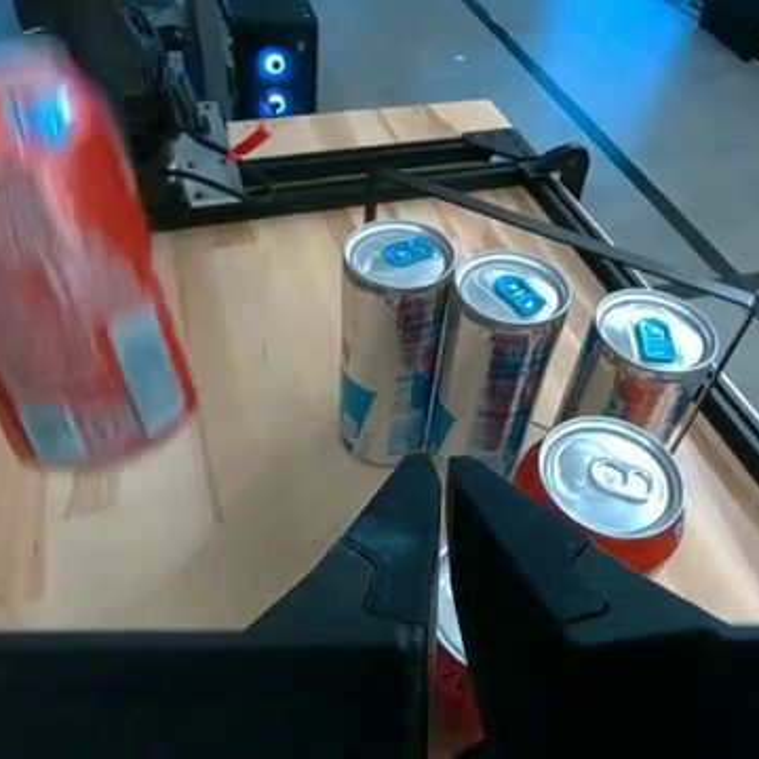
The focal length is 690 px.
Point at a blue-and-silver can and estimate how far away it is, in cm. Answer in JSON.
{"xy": [397, 251], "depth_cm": 31.9}
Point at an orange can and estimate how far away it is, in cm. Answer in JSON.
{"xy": [597, 471], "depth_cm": 25.5}
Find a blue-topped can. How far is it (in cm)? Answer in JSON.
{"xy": [650, 348], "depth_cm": 28.6}
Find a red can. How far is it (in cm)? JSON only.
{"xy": [3, 171], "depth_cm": 17.5}
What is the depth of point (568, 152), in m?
0.688
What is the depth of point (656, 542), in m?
0.239
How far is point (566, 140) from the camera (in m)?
2.579
